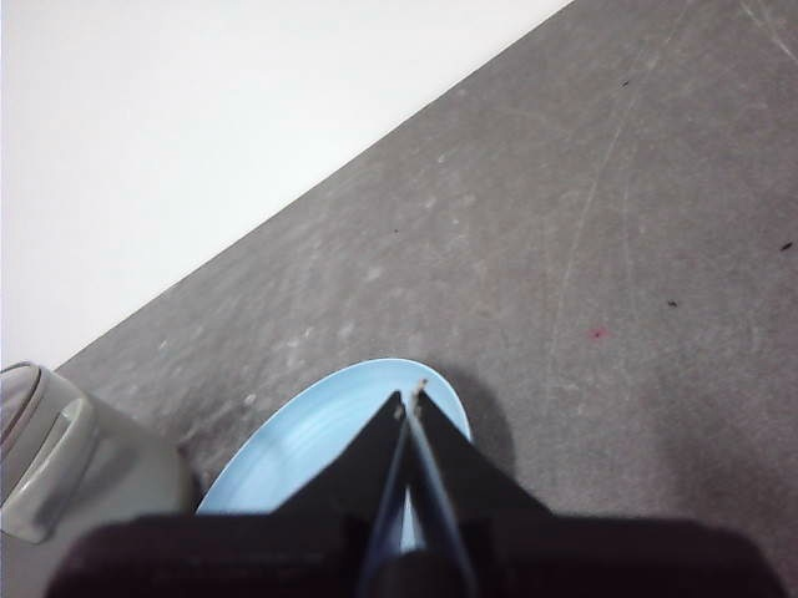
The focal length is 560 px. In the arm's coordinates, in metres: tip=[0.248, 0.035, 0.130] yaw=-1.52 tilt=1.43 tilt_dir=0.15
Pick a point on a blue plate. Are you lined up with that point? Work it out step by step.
Blue plate: pixel (318, 441)
Spot straight below the gripper: below the image
Offset right in the image ≈ -0.139 m
Offset up in the image ≈ 0.153 m
Image right, in the arm's axes = (cos(yaw), sin(yaw)) = (cos(-1.52), sin(-1.52)) = (0.051, -0.999)
Image up, in the arm's axes = (-sin(yaw), cos(yaw)) = (0.999, 0.051)
Move = offset right * image right + offset up * image up = -0.139 * (0.051, -0.999) + 0.153 * (0.999, 0.051) = (0.146, 0.147) m
New position = tip + move = (0.248, 0.035) + (0.146, 0.147) = (0.394, 0.182) m
Distance to move = sqrt(0.146^2 + 0.147^2) = 0.207 m
Lined up (within 0.02 m)? 0.207 >= 0.02, so no
